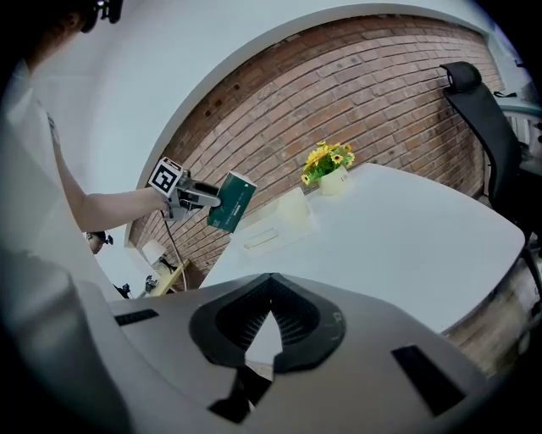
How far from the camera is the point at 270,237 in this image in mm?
343

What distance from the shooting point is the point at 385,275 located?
0.13 m

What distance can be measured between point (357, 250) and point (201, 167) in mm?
774

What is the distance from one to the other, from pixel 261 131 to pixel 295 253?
52.3 centimetres

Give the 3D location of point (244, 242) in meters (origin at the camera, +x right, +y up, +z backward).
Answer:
(-0.083, -0.080, -0.363)

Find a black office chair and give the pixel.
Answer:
[474, 92]

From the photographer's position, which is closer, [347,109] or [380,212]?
[380,212]

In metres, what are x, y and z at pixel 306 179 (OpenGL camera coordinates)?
(0.114, 0.121, -0.425)

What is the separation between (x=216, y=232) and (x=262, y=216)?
0.59 meters

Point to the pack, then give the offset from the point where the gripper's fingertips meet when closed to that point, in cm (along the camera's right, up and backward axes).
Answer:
(230, 201), offset (-11.0, 8.9, -23.8)

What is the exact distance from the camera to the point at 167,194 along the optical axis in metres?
0.26

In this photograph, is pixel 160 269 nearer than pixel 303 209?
No

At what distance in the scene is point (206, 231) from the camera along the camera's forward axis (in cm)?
84.9

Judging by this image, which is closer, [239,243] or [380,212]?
[380,212]

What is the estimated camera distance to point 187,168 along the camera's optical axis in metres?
0.66

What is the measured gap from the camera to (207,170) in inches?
25.39

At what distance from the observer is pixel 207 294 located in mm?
64

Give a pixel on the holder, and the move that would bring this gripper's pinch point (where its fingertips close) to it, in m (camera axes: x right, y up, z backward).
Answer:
(279, 225), offset (0.022, 0.026, -0.219)

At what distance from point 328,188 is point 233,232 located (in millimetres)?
354

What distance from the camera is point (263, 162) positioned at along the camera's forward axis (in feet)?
1.90
